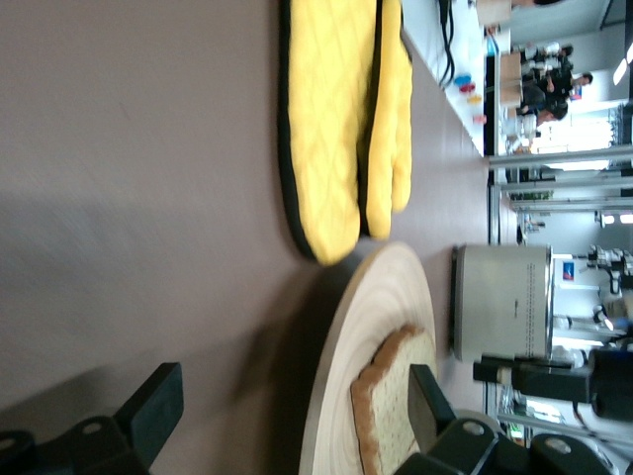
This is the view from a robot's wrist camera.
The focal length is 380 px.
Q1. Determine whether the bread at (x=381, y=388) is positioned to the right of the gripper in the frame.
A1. yep

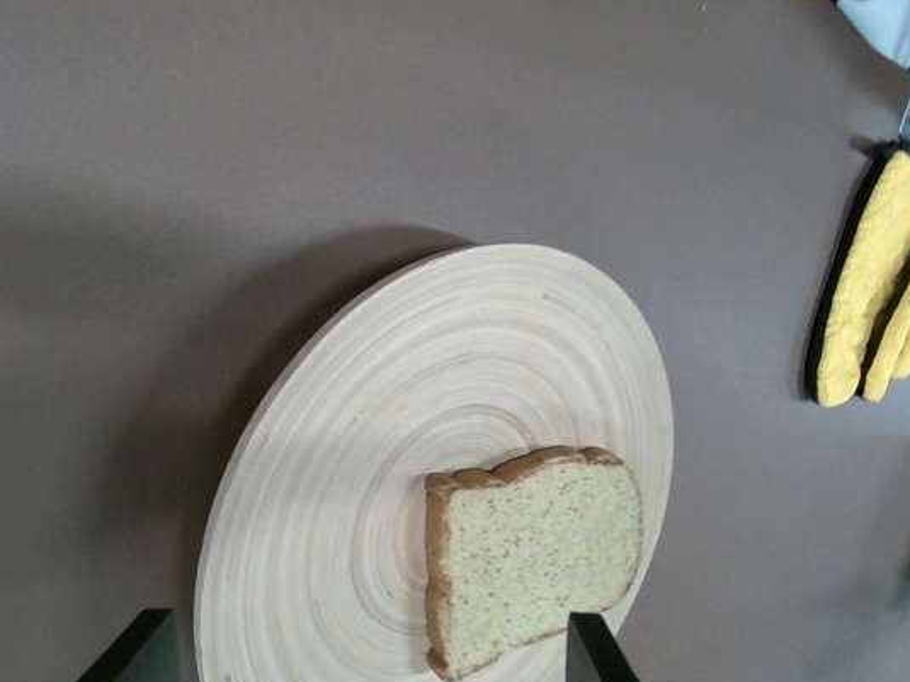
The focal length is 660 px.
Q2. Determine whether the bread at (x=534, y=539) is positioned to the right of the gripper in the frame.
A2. yep

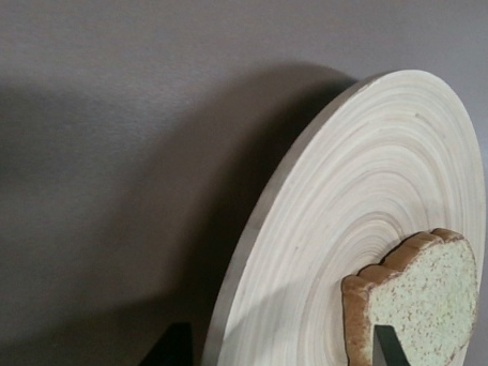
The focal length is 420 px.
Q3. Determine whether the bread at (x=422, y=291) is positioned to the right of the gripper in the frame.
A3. yep

